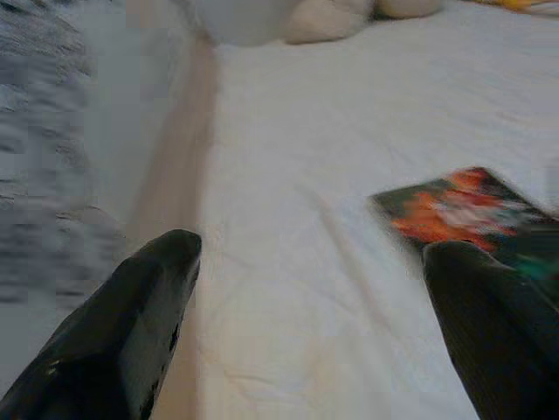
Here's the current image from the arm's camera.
closer to camera: the spot at pixel x=171, y=217 or the spot at pixel x=472, y=253?
the spot at pixel x=472, y=253
I'm trying to tell which is farther from the camera, the spot at pixel x=128, y=235 or the spot at pixel x=448, y=180.
the spot at pixel x=448, y=180
Compute the depth of the book at x=463, y=198 in camera coordinates.
380 mm
For this image, determine the depth of the spot at pixel x=358, y=272.
338 mm
Quick one: depth of the spot at pixel x=115, y=26?
452 mm
